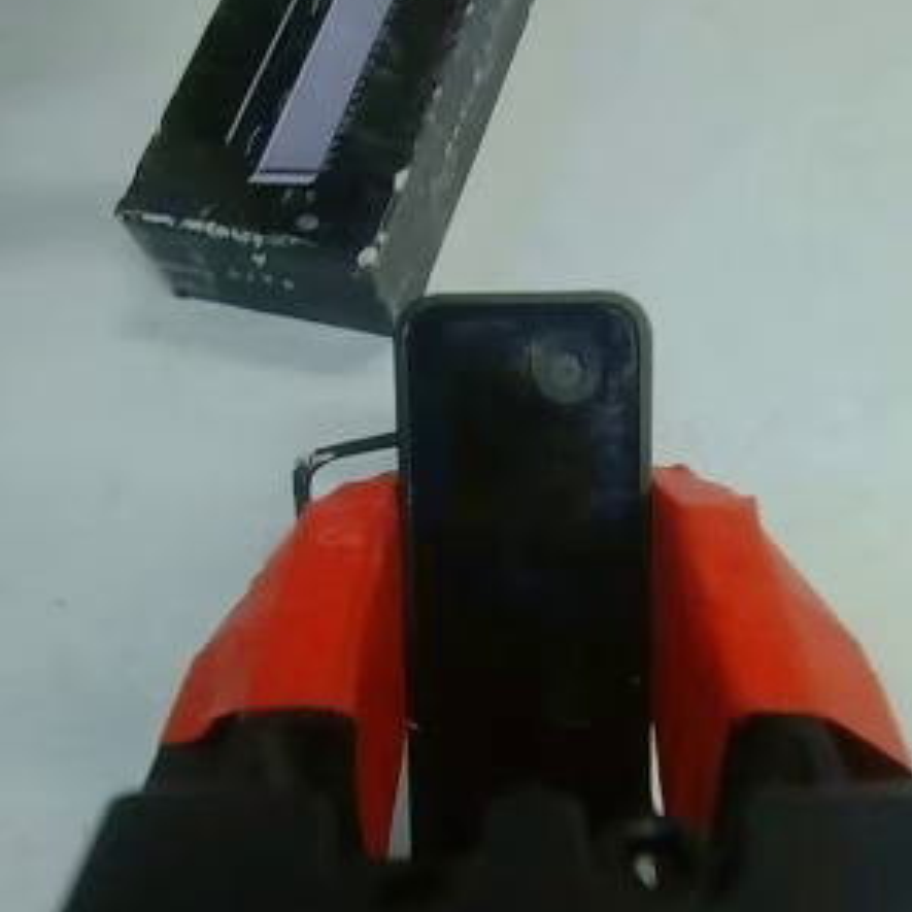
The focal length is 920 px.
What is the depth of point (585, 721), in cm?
11.1
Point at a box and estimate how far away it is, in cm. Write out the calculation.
Pixel: (301, 171)
Opposite edges: (216, 7), (490, 112)
Apparent size = sqrt((490 - 216)^2 + (112 - 7)^2) = 293 px
Real size: about 5.7 cm
Distance = focal length * real size / apparent size = 920 * 5.7 / 293 = 17.9 cm
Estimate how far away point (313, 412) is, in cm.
17.9
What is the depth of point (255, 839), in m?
0.058
